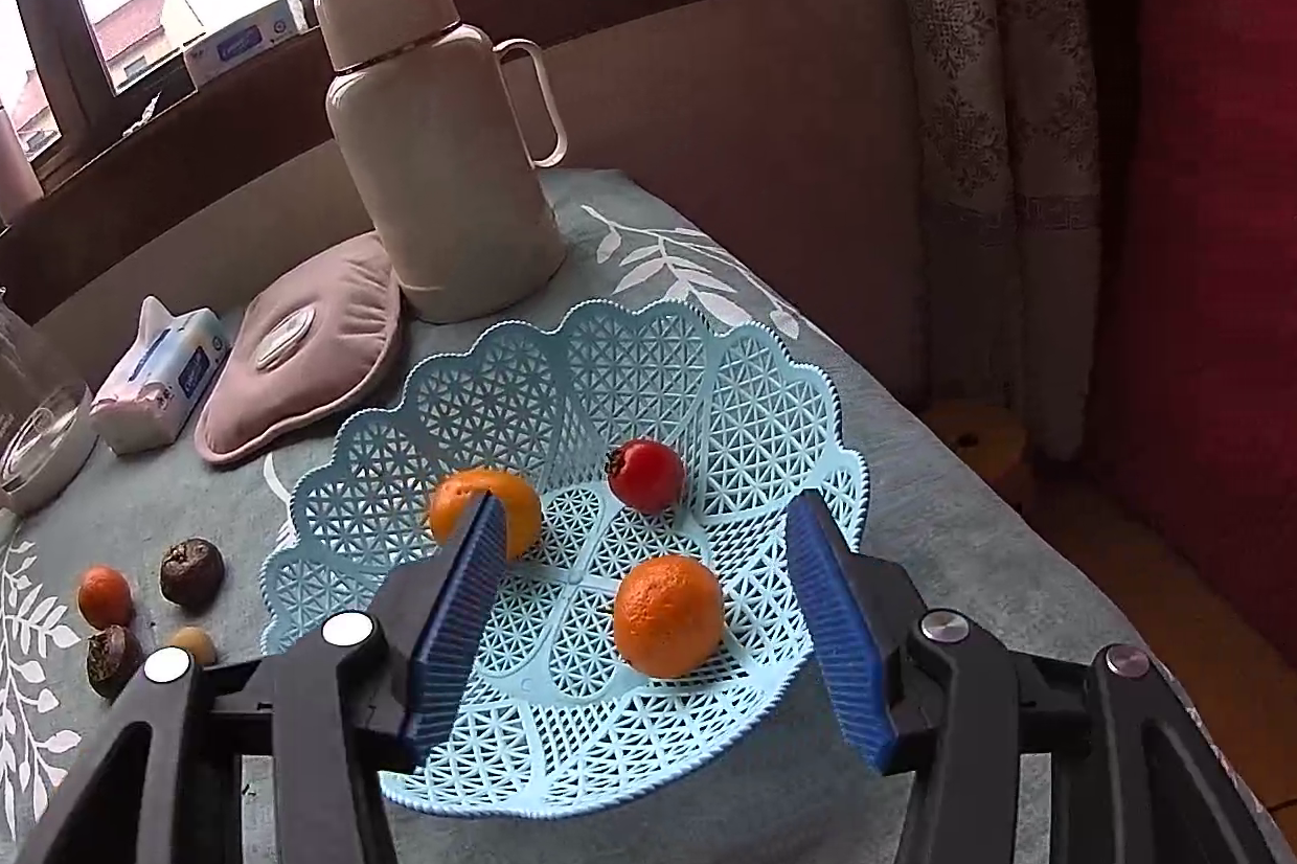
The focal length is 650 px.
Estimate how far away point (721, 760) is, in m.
0.163
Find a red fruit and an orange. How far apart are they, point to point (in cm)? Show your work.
Red fruit: at (647, 474), depth: about 24.4 cm
Orange: at (667, 615), depth: about 17.9 cm
Gap in the image plane: about 3.1 cm
Depth gap = 24.4 - 17.9 = 6.5 cm
Straight-line distance = sqrt(gap in the image plane^2 + depth gap^2) = sqrt(3.1^2 + 6.5^2) = 7.2 cm
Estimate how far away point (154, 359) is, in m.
0.417
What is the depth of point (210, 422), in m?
0.373
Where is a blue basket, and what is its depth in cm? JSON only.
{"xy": [461, 400], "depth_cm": 28.8}
